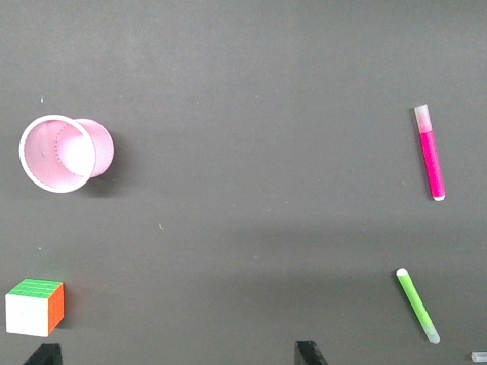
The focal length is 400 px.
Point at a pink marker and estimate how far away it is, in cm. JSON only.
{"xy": [431, 153], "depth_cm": 53.0}
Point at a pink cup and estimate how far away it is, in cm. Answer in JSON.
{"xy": [66, 152], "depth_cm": 55.0}
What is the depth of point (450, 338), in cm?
60.1
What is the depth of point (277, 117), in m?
0.535
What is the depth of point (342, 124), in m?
0.533
